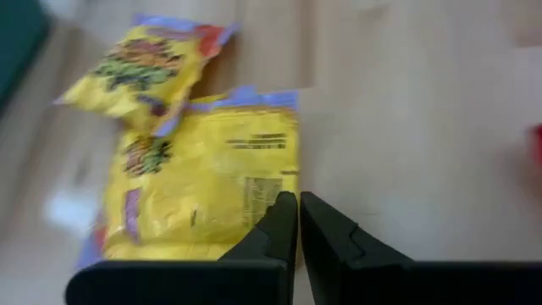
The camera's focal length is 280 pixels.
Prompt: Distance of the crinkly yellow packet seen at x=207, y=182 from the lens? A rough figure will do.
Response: 11 centimetres

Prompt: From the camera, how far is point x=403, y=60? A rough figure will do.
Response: 13 centimetres

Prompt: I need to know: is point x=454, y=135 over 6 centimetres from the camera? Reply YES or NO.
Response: YES

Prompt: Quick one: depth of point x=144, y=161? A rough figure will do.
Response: 12 centimetres

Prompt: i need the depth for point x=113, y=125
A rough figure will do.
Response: 16 centimetres

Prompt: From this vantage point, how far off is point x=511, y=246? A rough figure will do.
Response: 10 centimetres

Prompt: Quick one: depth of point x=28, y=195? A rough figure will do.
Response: 15 centimetres

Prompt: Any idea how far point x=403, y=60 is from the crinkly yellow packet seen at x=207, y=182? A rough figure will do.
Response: 11 centimetres

